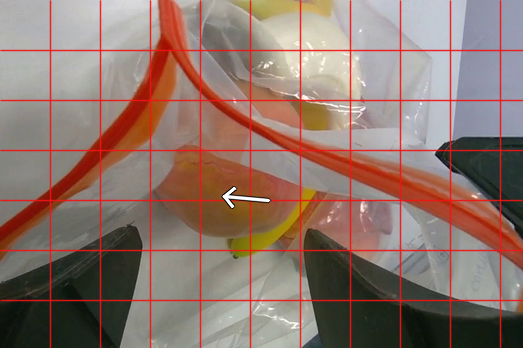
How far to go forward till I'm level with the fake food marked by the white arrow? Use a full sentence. Looking down the gripper's axis, the fingertips are behind the fake food marked by the white arrow by 19 mm.
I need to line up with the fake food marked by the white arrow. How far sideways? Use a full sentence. To be in line with the fake food marked by the white arrow, the fingertips should slide 1 mm right.
